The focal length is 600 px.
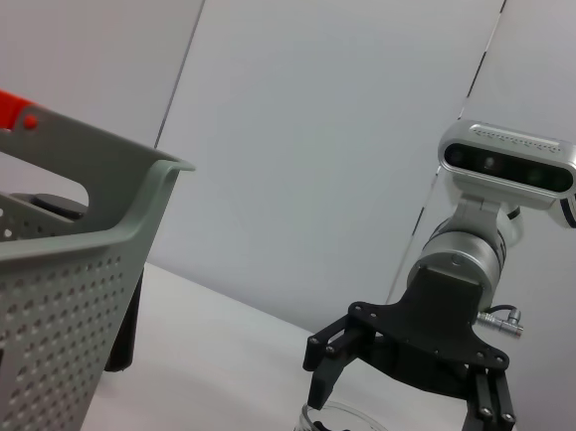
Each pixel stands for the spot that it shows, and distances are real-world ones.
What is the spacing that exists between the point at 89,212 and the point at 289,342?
39.4 centimetres

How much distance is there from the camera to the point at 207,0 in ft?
2.760

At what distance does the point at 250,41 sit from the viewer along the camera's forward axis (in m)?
0.832

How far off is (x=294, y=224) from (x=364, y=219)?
9.5 cm

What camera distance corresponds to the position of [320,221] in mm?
822

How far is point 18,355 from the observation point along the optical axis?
0.761 feet

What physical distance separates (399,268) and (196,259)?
0.281 m

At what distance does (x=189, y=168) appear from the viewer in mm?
321

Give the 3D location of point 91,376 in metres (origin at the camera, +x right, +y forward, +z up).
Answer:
(-0.102, 0.317, -0.084)

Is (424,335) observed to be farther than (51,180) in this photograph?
No

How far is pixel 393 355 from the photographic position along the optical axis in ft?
1.187

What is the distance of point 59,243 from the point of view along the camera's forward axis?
0.726 feet

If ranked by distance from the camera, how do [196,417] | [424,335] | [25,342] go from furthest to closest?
[196,417] > [424,335] > [25,342]

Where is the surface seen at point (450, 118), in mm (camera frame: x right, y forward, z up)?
(209, 787, 125)

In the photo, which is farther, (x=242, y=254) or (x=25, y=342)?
(x=242, y=254)

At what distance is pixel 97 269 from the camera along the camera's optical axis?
272 millimetres

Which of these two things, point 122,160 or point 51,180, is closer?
point 122,160

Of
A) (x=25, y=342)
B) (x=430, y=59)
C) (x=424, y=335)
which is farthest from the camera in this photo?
(x=430, y=59)

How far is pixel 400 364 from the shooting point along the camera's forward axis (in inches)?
13.99

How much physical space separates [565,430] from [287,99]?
55.2cm

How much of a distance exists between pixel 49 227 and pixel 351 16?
0.557 metres

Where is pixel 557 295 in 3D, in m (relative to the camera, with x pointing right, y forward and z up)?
(0.333, 0.758, -0.099)

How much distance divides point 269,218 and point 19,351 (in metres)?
0.610
